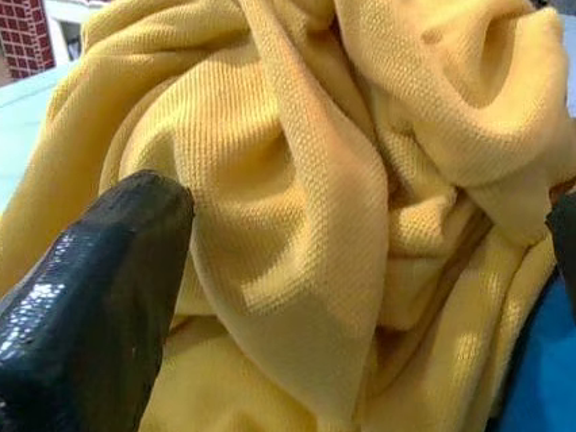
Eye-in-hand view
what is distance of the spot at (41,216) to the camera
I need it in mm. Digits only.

123

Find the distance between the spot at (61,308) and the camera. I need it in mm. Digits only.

64

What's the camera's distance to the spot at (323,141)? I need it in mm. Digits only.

106

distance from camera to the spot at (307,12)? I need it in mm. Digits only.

126

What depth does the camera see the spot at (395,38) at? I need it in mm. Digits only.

111

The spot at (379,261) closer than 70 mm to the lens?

No.

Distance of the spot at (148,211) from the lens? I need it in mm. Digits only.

85

